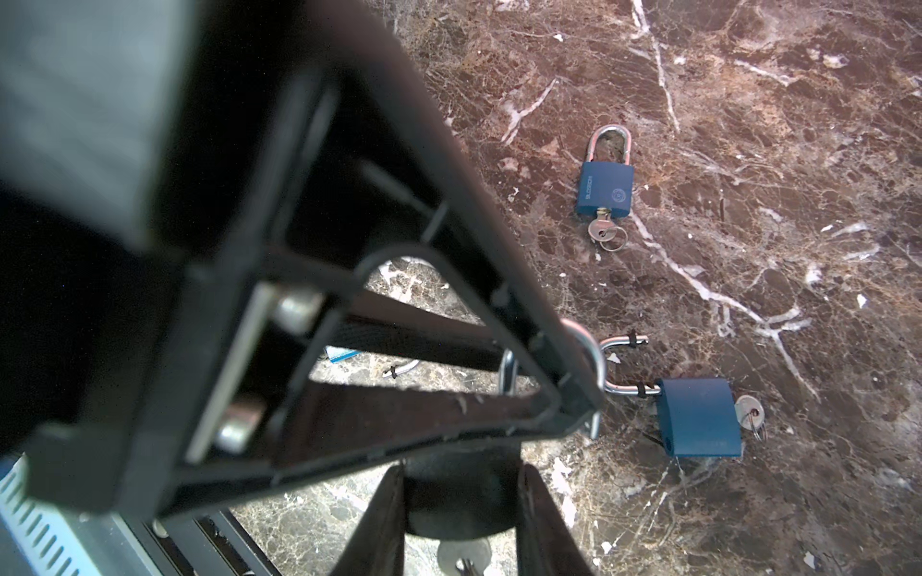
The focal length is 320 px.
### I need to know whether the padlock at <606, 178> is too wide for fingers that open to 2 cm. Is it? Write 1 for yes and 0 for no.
1

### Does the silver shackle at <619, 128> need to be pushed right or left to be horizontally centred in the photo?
left

